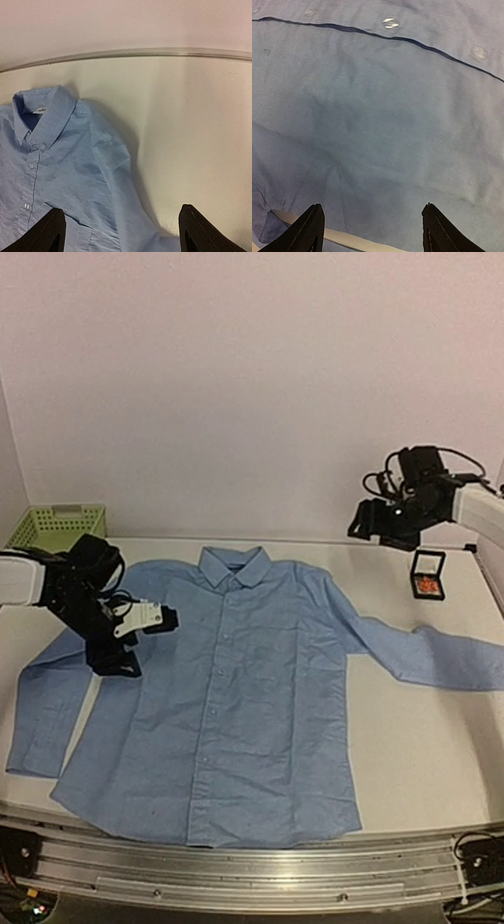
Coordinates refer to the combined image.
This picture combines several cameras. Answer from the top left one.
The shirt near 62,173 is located 23.5 centimetres from the end effector's fingertips.
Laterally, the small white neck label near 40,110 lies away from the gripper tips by 16.1 centimetres left.
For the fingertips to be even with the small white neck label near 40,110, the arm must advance 26.2 centimetres.
